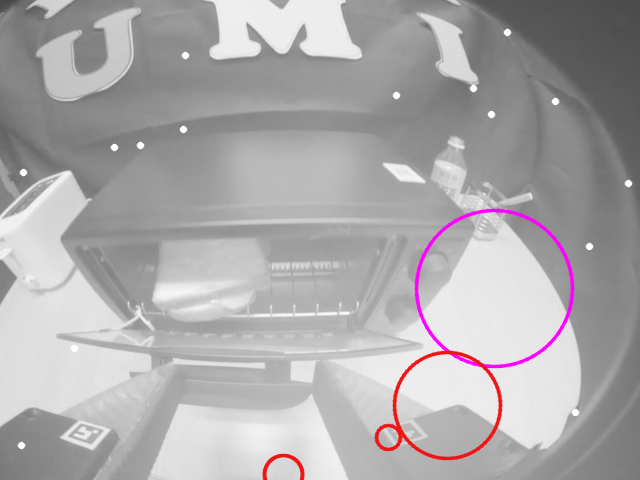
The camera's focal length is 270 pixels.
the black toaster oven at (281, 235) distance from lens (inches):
6
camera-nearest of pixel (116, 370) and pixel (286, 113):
pixel (116, 370)
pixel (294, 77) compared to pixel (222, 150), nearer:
pixel (222, 150)
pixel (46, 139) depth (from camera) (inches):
15
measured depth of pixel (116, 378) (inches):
8
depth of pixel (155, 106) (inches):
18
